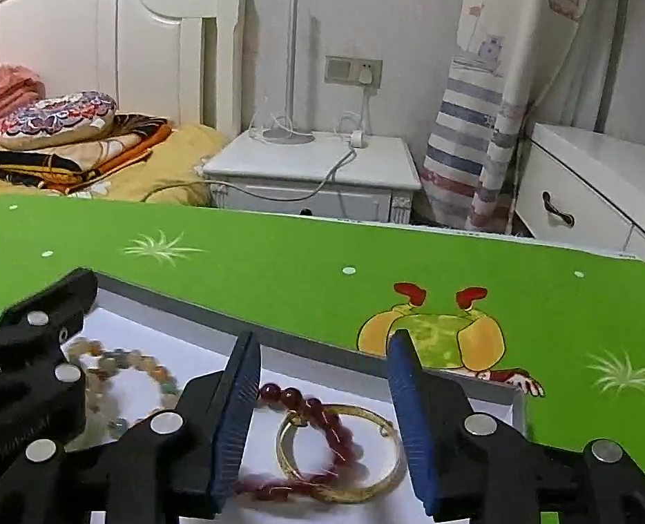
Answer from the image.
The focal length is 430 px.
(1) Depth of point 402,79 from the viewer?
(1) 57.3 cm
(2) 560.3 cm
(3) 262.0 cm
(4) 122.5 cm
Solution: 4
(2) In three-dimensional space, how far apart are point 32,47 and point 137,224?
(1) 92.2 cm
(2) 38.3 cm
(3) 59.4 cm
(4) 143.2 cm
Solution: 4
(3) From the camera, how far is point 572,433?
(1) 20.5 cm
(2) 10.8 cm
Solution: 1
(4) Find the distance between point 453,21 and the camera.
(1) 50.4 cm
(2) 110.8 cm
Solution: 2
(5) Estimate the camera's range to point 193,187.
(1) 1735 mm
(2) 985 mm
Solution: 2
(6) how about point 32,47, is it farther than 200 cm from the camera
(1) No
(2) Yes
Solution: 1
